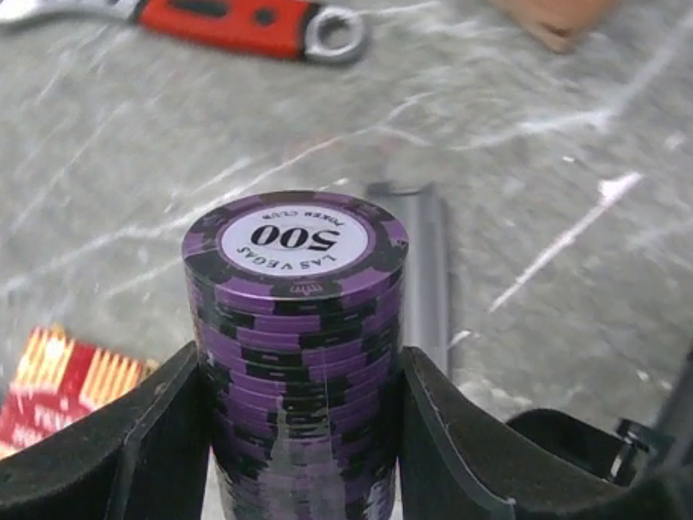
Give me the range from the camera to the surface at (619, 364). Answer in mm. Answer: Roughly 307 millimeters.
Could you estimate how far the surface at (230, 224) is from the camera, in mm? Answer: Roughly 122 millimeters.
If I'm looking through this camera, how far away is the surface at (11, 282), in mm? Answer: Roughly 361 millimeters.
Determine whether the surface at (689, 44) is located at a distance greater than 100 millimeters from the camera. Answer: Yes.
What is the Euclidean distance between the surface at (433, 195) and the surface at (11, 282), in mm? Answer: Roughly 236 millimeters.
How distant is the surface at (619, 364) from the surface at (689, 44), in mm? Answer: Roughly 168 millimeters.
Would you say the surface at (433, 195) sits under 600 millimeters away from the camera? Answer: Yes.
